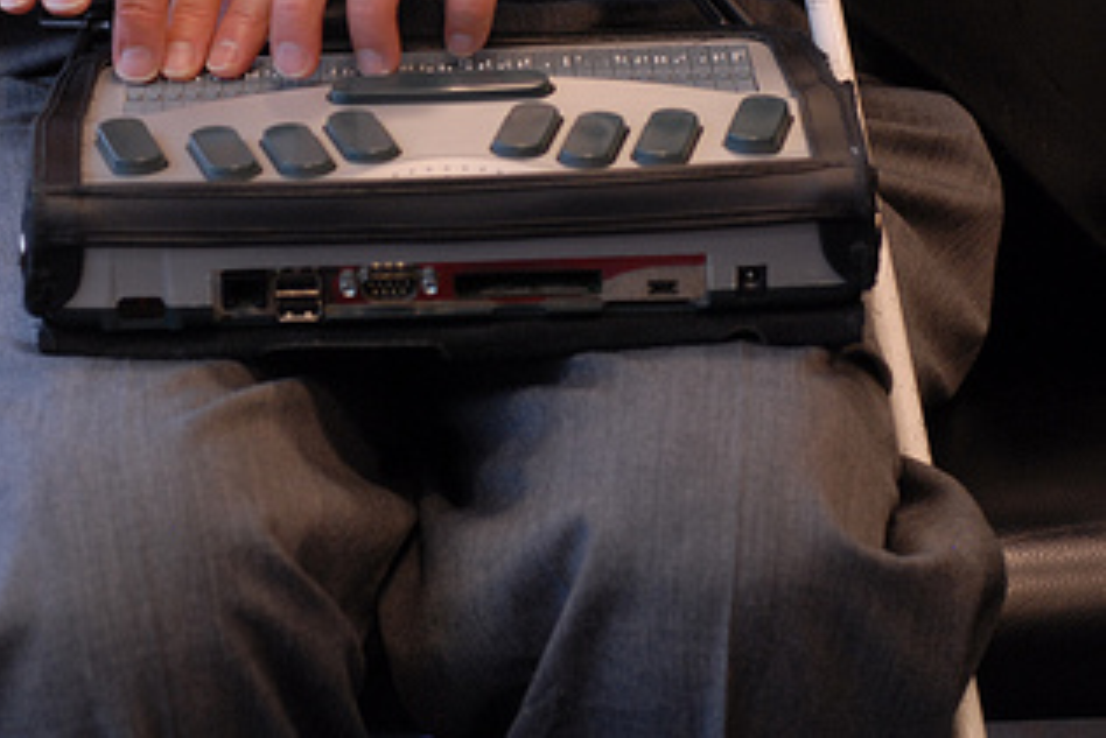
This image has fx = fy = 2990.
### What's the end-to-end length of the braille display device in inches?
About 9.8 inches.

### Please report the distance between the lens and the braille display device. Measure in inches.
About 34.1 inches.

